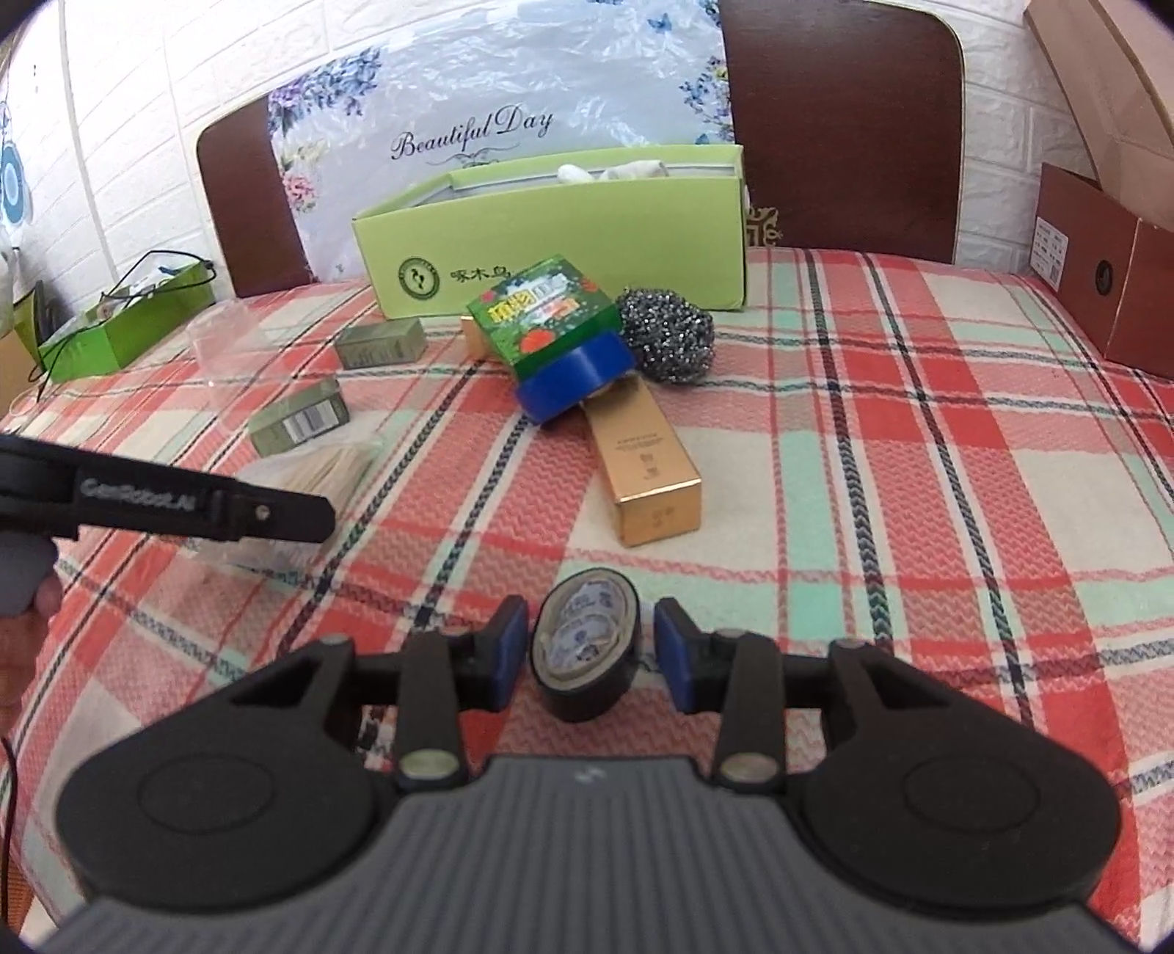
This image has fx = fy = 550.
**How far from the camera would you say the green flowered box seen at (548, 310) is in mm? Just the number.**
267

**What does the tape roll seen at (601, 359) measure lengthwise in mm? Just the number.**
54

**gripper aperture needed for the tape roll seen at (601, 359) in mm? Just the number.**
21

